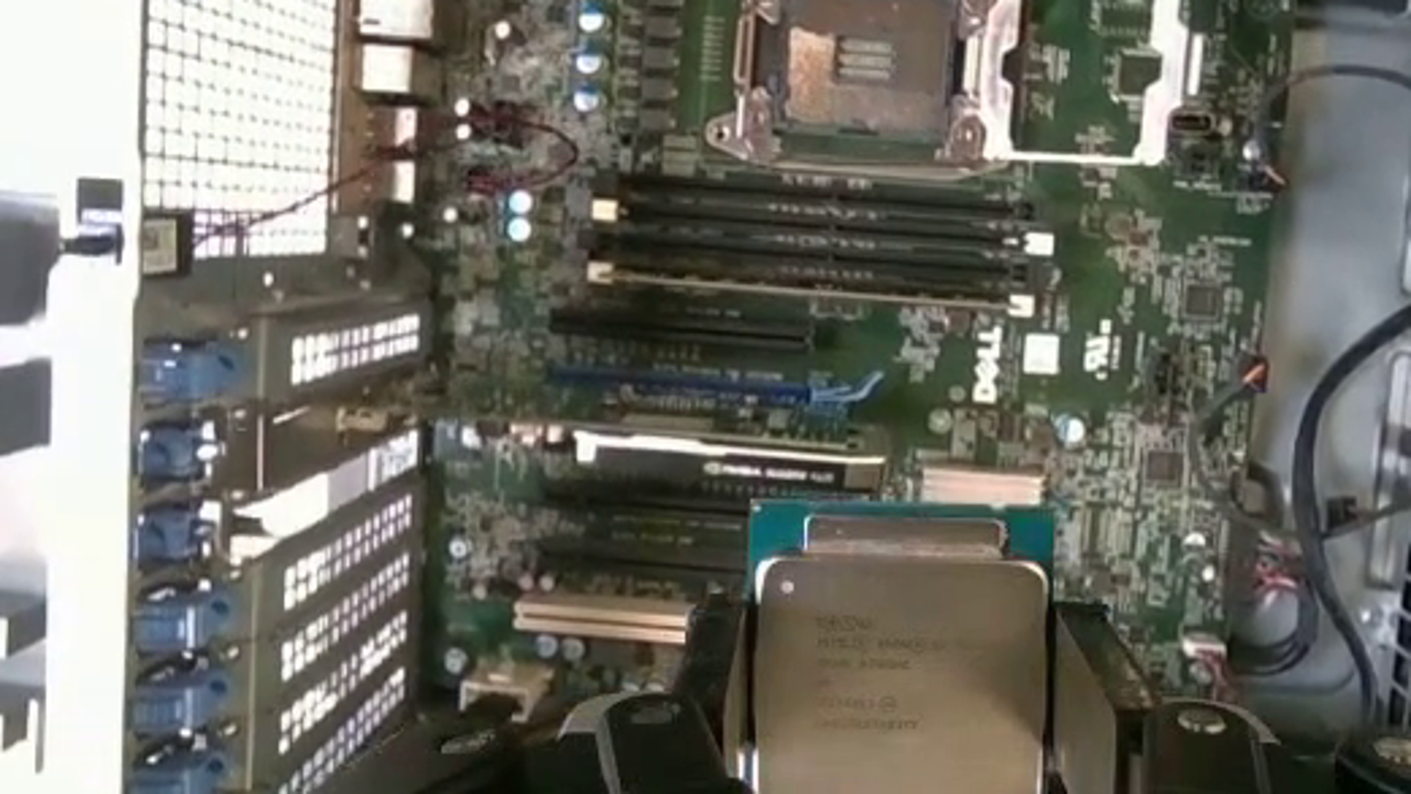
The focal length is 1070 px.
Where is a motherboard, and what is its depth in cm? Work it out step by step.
Pixel: (843, 180)
Endpoints: (419, 225), (1266, 258)
Size in pixels = sqrt((1266 - 419)^2 + (258 - 225)^2) = 848 px
Actual size ≈ 29.2 cm
Distance from the camera = focal length * actual size / size in pixels = 1070 * 29.2 / 848 = 36.8 cm
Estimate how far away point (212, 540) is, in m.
0.263
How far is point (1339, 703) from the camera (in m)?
0.389
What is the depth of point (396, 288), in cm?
35.4
